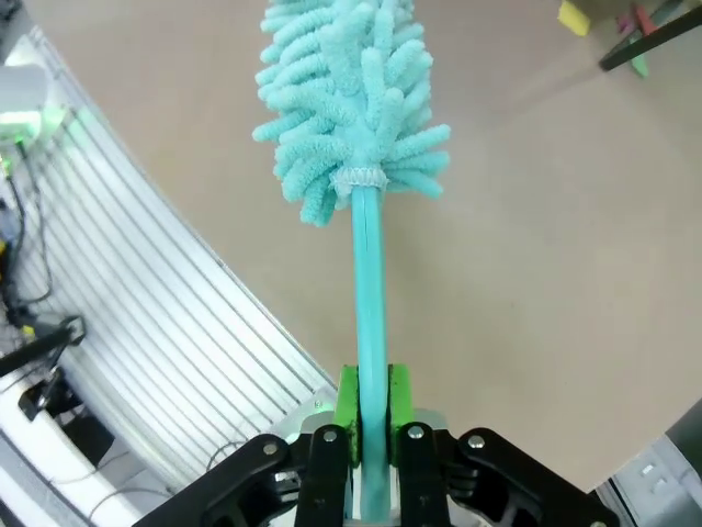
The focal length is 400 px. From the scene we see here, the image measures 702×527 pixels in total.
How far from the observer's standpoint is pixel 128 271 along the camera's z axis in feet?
1.73

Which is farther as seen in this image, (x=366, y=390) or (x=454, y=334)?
(x=454, y=334)

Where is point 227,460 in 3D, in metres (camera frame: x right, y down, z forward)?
(-0.033, 0.050, 0.094)

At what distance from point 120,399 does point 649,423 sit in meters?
0.80

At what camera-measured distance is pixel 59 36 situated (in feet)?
1.04

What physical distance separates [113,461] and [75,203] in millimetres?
459

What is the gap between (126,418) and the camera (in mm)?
597

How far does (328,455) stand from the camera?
9.6 centimetres

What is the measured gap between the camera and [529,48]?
286mm

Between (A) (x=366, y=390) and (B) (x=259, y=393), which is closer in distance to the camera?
(A) (x=366, y=390)

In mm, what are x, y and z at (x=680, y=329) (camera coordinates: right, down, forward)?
(370, 64, 327)

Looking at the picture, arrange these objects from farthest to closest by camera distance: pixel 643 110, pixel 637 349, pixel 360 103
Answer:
pixel 637 349 > pixel 643 110 > pixel 360 103

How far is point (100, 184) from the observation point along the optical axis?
1.643 feet

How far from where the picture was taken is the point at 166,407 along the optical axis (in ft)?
1.90

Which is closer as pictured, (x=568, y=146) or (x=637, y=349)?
(x=568, y=146)

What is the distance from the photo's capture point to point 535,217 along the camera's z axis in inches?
12.65

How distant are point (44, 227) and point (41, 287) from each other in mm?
112

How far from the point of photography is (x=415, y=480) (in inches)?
3.32

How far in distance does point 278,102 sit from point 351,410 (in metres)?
0.10

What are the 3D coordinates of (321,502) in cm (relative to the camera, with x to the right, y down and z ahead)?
(-0.6, 5.3, 8.0)

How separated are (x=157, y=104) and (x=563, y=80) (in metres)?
0.38

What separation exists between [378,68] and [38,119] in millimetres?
643

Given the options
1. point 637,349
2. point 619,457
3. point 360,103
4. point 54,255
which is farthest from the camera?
point 54,255
